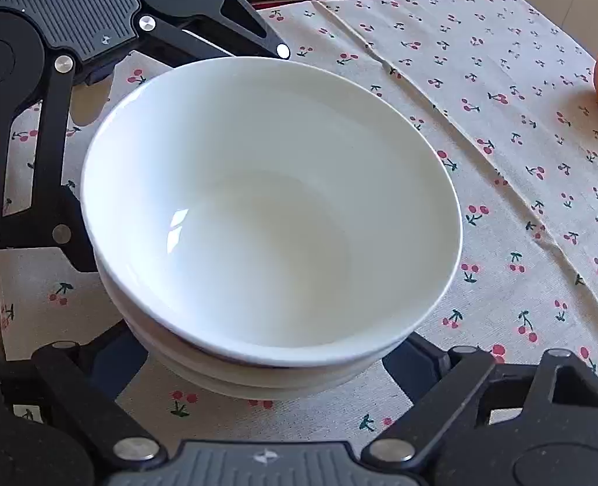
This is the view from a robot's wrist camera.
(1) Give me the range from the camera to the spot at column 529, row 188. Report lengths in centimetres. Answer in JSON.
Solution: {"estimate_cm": 26.1}
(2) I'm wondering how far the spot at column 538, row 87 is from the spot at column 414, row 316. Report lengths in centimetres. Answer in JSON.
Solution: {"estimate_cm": 34.2}
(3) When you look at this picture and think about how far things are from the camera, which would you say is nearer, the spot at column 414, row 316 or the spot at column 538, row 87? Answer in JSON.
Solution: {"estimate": "spot at column 414, row 316"}
